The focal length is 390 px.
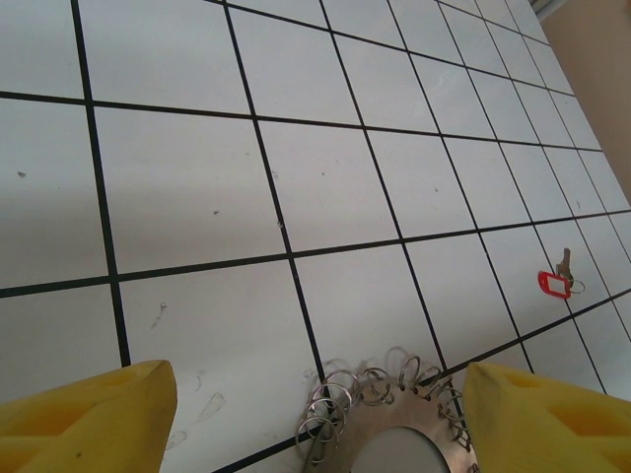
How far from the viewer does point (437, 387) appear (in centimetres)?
26.6

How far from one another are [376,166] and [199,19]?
0.168 m

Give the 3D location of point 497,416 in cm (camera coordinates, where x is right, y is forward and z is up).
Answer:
(3.7, 7.8, -3.6)

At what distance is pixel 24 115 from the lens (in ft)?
0.632

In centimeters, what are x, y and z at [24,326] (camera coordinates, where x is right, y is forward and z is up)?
(-12.3, 16.4, -3.7)

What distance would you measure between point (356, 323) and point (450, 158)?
20.8 cm

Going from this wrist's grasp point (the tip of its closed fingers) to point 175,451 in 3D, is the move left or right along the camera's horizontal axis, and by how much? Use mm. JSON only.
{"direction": "left", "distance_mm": 64}

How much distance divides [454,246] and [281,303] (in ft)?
0.566

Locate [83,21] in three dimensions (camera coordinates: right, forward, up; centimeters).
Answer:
(-13.5, 22.7, 12.8)

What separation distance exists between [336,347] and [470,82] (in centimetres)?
36.9

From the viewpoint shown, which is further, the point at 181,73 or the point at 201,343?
the point at 181,73

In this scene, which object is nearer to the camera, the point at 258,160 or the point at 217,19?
the point at 258,160

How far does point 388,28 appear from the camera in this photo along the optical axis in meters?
0.400

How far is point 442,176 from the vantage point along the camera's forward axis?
35.6 cm

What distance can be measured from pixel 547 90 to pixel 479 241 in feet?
1.206

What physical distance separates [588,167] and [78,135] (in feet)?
2.026

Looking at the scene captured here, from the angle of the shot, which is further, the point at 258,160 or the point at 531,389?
the point at 258,160

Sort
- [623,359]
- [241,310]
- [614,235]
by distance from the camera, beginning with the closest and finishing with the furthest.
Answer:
[241,310] < [623,359] < [614,235]

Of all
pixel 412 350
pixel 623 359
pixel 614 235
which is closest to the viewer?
pixel 412 350

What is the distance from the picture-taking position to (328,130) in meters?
0.301

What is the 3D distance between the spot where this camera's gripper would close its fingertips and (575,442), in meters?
0.052

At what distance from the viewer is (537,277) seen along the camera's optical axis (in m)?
0.379

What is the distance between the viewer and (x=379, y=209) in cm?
29.9

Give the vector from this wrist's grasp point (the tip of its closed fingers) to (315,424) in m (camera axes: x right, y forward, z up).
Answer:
(-0.001, 0.120, -0.068)

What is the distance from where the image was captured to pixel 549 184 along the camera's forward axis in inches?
18.27

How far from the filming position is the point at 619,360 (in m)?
0.404

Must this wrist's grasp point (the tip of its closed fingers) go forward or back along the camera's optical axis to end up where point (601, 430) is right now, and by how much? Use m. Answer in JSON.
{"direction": "back", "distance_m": 0.023}
